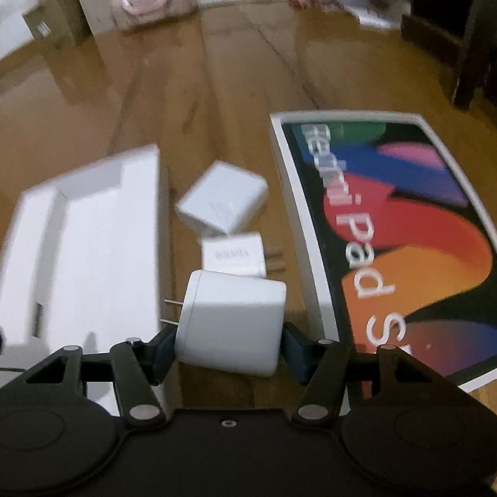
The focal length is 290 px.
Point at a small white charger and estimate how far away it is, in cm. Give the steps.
Position in the image: (233, 254)
Edges: (201, 256), (263, 255)
Size in the image = sqrt((263 - 201)^2 + (256 - 255)^2) = 62 px
Real size: about 4.3 cm
Depth = focal length * real size / size in the image = 290 * 4.3 / 62 = 20.1 cm
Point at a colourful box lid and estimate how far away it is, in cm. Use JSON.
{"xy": [405, 237], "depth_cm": 17.2}
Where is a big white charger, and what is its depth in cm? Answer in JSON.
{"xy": [233, 321], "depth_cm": 13.1}
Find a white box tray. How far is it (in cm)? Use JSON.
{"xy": [80, 249], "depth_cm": 25.5}
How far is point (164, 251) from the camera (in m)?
0.23
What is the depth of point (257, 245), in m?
0.20
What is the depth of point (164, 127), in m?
0.34
